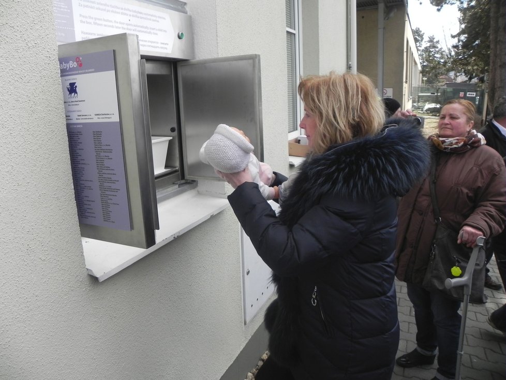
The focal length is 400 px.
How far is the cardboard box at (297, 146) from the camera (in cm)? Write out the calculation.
Endpoints: (288, 147), (308, 147)
Actual size ≈ 21.2 cm
Size in pixels = 308 − 288 = 20 px
Distance from the camera = focal length × actual size / size in pixels = 400 × 21.2 / 20 = 424.0 cm
